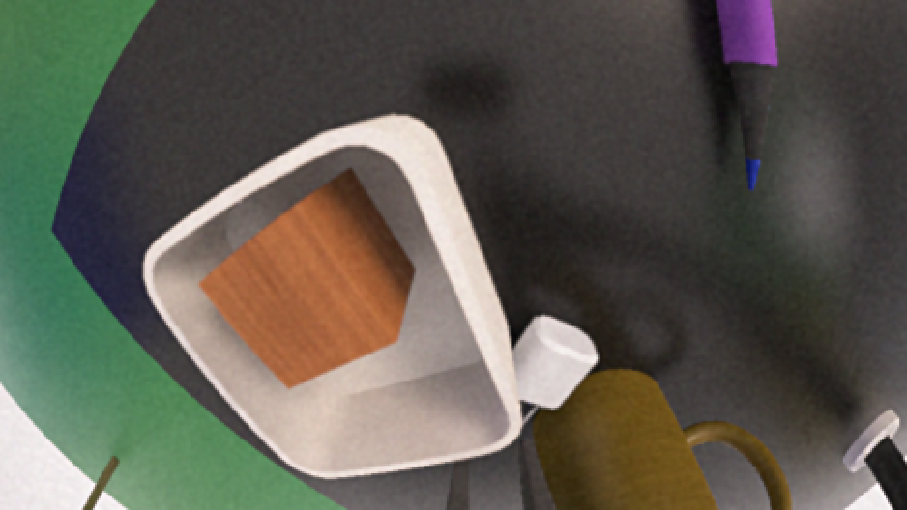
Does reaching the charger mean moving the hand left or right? right
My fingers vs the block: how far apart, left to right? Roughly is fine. left: 4 cm
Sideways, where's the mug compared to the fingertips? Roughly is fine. right: 5 cm
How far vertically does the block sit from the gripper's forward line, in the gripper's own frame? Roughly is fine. up: 7 cm
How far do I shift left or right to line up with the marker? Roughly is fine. right: 7 cm
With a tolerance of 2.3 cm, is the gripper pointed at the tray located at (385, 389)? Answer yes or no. no
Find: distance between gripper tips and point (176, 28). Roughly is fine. 19 cm
